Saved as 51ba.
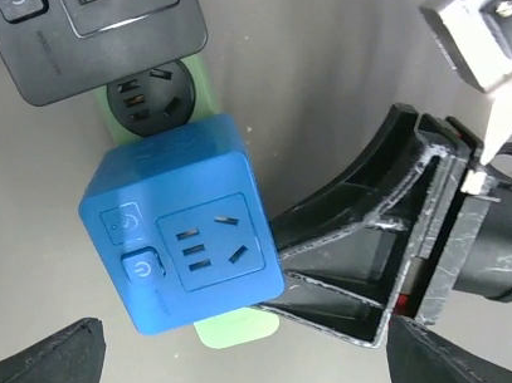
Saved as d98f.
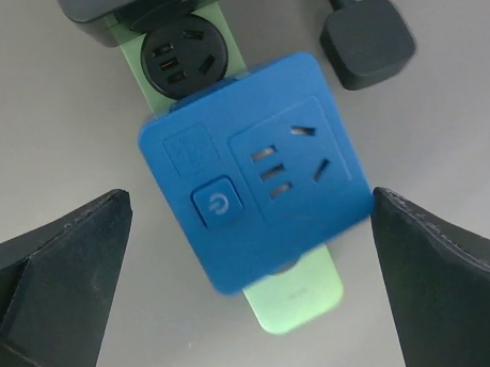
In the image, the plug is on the right.
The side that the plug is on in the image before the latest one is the left.
